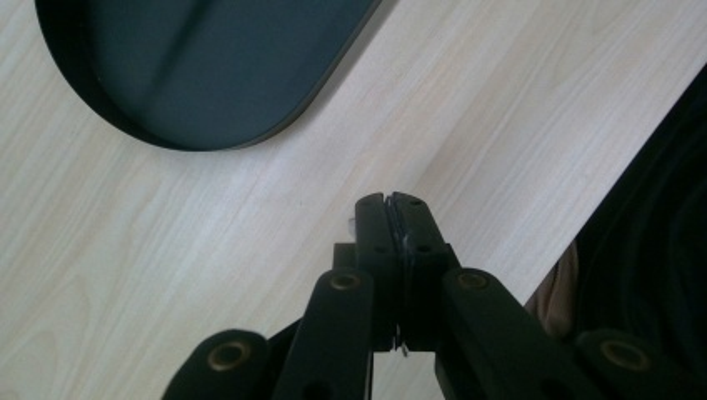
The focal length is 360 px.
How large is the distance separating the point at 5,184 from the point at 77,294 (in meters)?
0.08

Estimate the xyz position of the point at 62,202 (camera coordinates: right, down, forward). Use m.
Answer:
(-0.183, 0.001, 0.225)

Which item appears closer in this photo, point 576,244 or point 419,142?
point 419,142

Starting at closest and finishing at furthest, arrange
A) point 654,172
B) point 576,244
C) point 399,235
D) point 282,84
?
point 399,235
point 282,84
point 654,172
point 576,244

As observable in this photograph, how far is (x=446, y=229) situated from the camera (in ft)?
0.77

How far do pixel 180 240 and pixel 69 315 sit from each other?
90mm

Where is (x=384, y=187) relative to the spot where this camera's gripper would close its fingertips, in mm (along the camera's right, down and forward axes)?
(10, -16, 117)

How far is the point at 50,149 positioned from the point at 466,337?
266 millimetres

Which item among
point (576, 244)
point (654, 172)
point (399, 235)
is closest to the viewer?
point (399, 235)

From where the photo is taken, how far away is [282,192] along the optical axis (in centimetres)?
22.8

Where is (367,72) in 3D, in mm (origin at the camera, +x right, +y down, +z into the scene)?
(8, -78, 221)

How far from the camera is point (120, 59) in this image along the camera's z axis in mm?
213

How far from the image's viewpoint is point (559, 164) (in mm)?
231

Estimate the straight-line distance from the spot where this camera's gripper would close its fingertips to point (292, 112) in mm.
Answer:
109

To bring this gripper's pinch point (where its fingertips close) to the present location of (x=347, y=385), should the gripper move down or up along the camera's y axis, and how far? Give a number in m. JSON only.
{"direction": "down", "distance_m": 0.018}

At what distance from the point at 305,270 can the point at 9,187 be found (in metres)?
0.19

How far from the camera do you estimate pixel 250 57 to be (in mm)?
217

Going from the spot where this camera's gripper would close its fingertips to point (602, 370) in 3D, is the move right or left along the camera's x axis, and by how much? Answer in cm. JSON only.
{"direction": "right", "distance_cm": 2.6}

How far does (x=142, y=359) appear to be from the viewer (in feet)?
0.79

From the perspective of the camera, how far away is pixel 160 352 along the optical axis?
0.24 meters

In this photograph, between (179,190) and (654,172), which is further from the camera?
(654,172)

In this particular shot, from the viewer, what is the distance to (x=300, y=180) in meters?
0.23

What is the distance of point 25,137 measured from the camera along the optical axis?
0.722ft

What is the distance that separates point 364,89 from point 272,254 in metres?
0.12

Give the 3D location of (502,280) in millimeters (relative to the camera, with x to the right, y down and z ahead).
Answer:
(99, 54, 240)

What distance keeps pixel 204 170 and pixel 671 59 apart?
30.0 cm

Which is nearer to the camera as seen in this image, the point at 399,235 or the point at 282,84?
the point at 399,235
